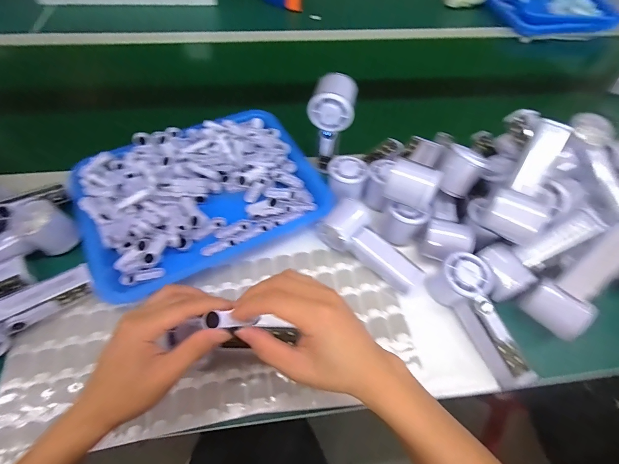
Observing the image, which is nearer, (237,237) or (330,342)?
(330,342)

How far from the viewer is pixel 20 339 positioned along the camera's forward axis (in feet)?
1.219

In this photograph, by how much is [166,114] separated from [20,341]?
2.973 feet

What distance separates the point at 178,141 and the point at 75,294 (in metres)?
0.262

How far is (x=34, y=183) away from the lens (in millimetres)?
479

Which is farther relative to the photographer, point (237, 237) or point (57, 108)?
point (57, 108)

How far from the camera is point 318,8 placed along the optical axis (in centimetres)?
85.8

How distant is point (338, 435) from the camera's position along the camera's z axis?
101.0 centimetres

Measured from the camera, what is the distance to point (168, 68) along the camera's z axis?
97.0 centimetres

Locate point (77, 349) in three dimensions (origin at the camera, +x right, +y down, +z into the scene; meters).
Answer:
(-0.275, 0.139, 0.376)

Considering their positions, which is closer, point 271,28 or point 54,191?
point 54,191

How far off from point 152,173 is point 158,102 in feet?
2.332

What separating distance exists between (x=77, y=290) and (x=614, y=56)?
155.0 centimetres

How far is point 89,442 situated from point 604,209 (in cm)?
62.2

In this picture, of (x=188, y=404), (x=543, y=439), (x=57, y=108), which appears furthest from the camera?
(x=57, y=108)

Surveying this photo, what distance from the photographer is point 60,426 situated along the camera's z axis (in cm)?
23.6

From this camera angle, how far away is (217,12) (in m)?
0.893

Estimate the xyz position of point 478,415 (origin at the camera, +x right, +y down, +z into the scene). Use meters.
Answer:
(0.482, 0.526, 0.906)

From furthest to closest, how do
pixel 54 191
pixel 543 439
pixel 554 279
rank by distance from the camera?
pixel 543 439, pixel 54 191, pixel 554 279

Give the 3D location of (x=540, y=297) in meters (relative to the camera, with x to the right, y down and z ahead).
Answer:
(0.282, 0.080, 0.387)

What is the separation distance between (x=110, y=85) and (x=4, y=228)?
0.622 metres

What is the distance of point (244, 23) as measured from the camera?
0.912 m

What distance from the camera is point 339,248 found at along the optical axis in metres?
0.443
